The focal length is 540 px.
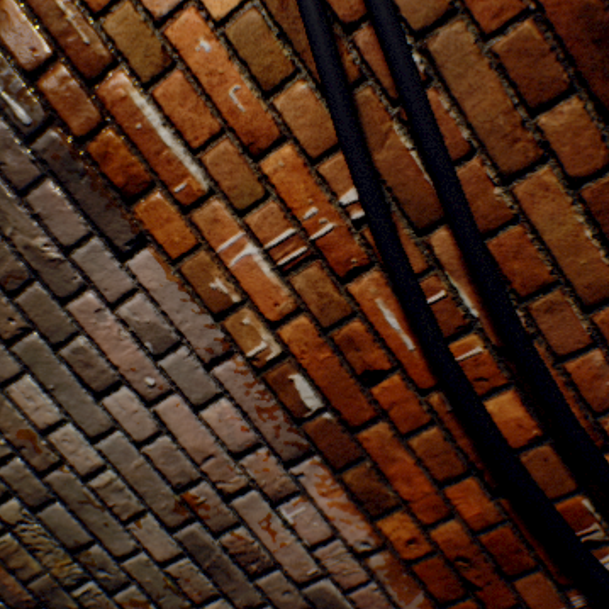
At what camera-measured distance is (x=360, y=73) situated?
996 millimetres

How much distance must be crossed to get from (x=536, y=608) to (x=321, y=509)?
0.59m

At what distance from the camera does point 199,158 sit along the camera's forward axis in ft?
3.55

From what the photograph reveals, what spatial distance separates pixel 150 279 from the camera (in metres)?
1.19

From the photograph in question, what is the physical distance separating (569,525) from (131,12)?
1.46m

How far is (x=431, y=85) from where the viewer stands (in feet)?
3.25

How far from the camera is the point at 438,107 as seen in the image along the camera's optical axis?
3.29 feet

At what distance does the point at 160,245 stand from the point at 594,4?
0.91 metres

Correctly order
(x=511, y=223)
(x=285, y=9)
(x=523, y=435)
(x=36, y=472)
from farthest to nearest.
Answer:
(x=36, y=472) → (x=523, y=435) → (x=511, y=223) → (x=285, y=9)

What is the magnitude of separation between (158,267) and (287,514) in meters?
0.69

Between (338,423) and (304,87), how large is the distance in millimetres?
740

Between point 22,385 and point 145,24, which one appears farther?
point 22,385

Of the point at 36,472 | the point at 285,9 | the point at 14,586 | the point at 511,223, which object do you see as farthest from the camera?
the point at 14,586

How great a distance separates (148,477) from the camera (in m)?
1.36

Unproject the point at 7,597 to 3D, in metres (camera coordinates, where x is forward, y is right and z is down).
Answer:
(1.52, -0.83, 0.82)

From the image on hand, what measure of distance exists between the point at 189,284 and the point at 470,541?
3.00ft

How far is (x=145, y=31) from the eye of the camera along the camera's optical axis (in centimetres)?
100

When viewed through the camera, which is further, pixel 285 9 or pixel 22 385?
pixel 22 385

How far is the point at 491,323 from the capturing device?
1156mm

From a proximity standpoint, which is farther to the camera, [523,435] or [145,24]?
[523,435]

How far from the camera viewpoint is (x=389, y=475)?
132cm

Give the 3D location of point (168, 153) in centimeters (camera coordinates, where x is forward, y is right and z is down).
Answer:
(108, -28, -31)

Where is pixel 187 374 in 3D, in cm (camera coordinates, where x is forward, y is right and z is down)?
(126, -28, 16)
